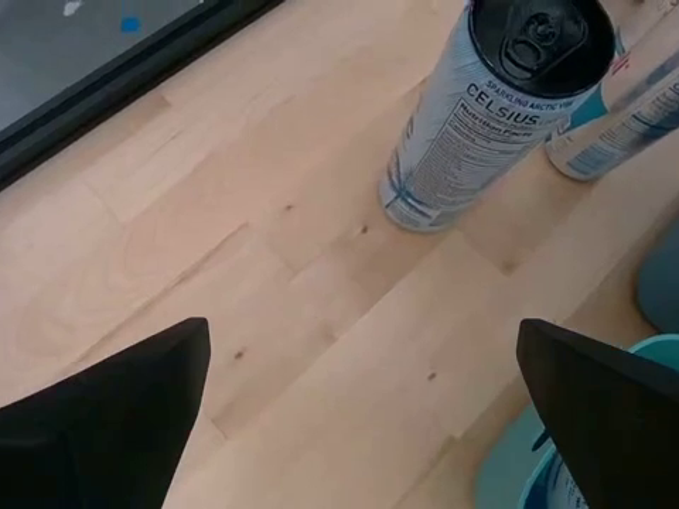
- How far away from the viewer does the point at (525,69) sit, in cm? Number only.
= 16.2
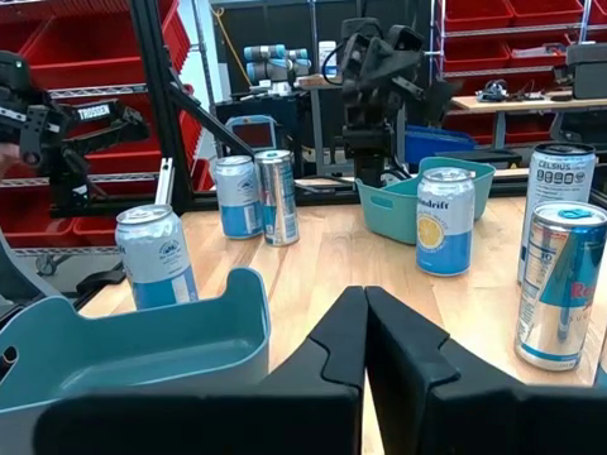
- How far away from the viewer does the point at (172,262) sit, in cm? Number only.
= 42.6
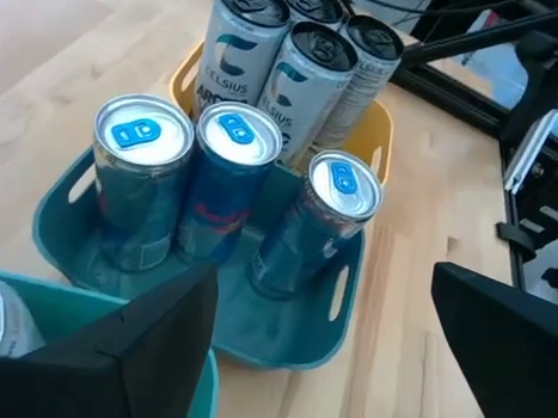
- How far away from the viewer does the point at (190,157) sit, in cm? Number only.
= 22.9
